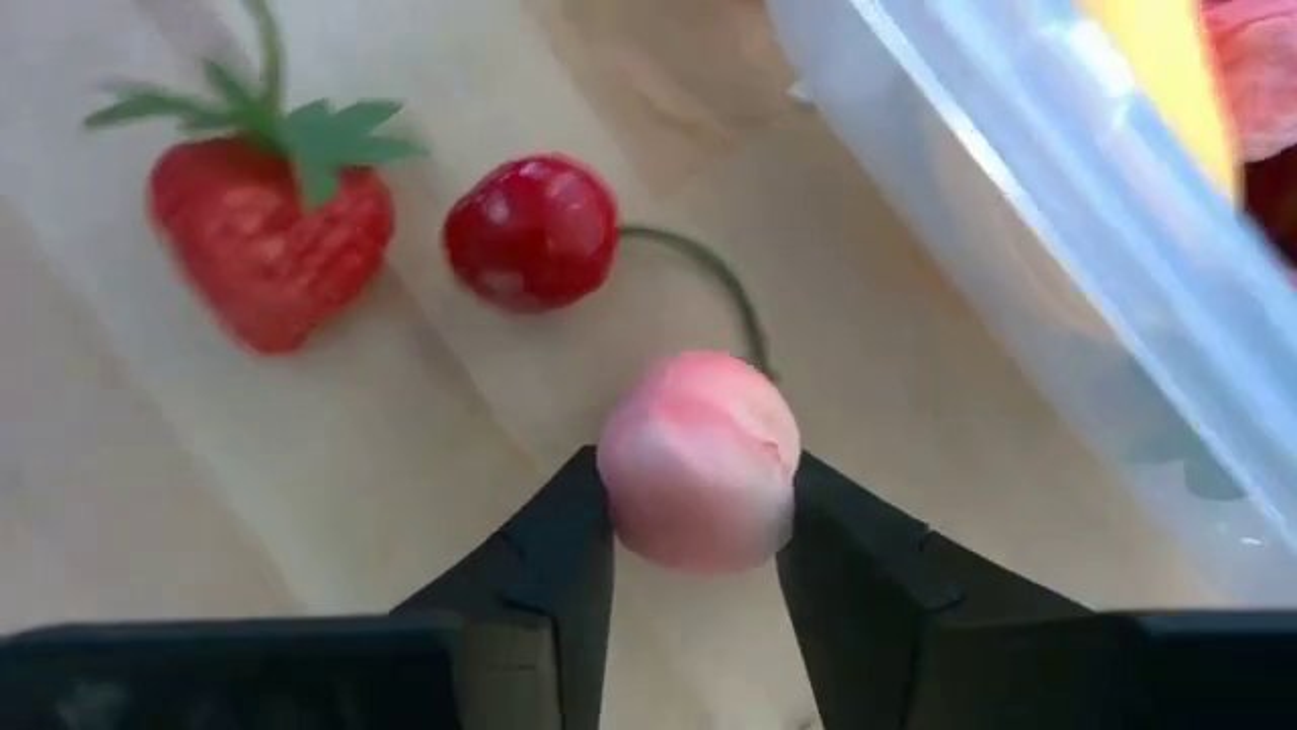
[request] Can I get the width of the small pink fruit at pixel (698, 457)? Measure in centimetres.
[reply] 2.8 centimetres or so.
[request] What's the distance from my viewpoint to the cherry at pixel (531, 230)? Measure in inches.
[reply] About 3.9 inches.
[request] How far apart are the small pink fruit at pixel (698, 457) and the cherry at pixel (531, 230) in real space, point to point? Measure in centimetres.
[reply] Looks like 4.2 centimetres.
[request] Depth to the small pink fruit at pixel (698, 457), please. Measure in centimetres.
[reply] It's about 8.6 centimetres away.
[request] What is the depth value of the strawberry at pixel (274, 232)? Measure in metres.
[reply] I'd estimate 0.094 metres.
